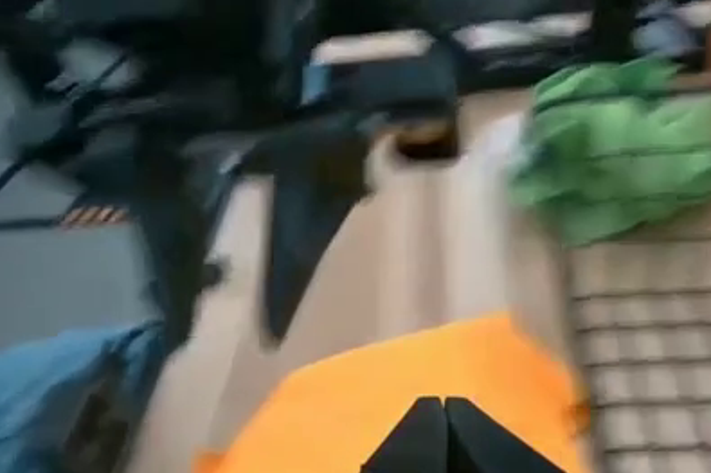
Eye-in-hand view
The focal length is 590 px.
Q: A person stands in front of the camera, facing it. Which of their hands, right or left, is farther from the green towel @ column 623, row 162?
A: right
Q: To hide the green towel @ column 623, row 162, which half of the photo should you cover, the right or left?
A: right
